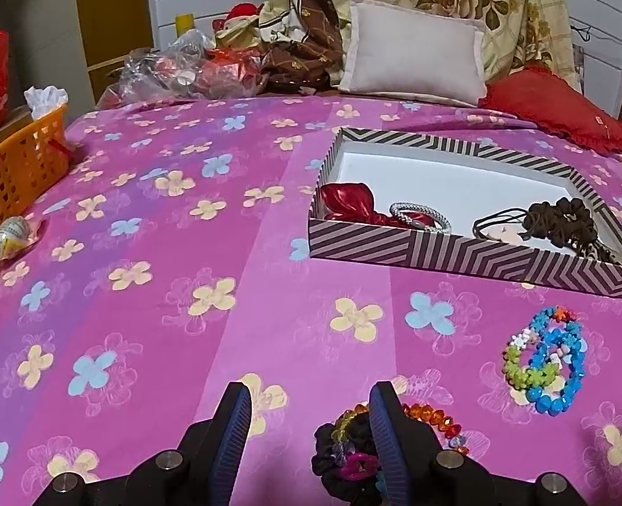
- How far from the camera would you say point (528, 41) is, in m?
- Around 0.803 m.
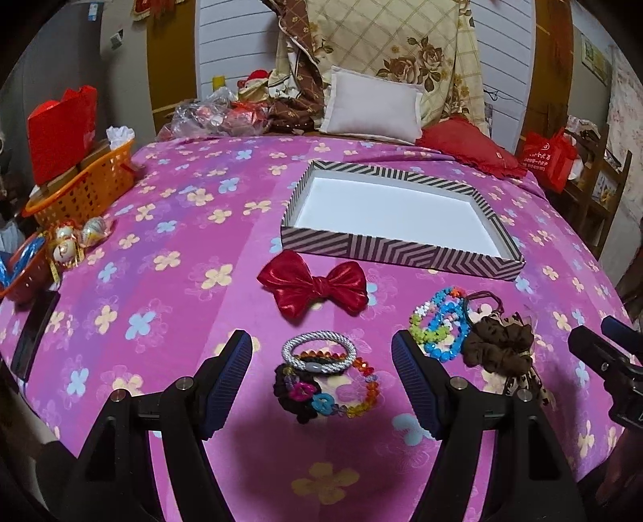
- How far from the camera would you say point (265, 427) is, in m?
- Around 0.155 m.
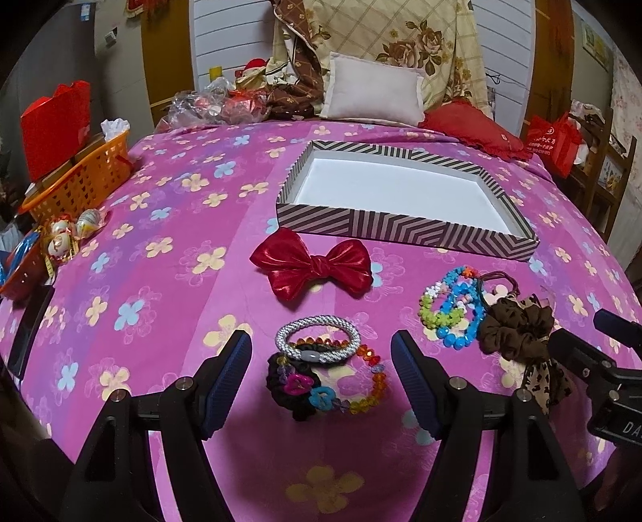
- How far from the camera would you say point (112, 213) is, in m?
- Around 0.317 m.
